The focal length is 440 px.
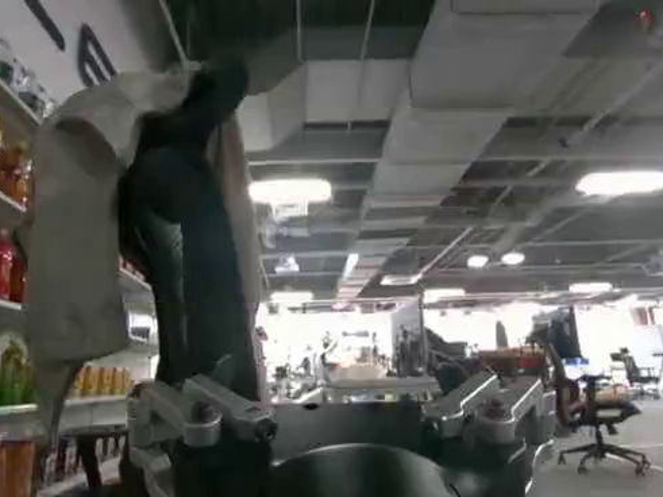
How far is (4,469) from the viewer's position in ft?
3.027

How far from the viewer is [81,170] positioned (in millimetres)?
348

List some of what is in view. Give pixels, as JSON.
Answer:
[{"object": "pale cloth", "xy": [78, 230]}]

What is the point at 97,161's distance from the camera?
1.160ft

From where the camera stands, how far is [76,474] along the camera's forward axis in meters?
1.194
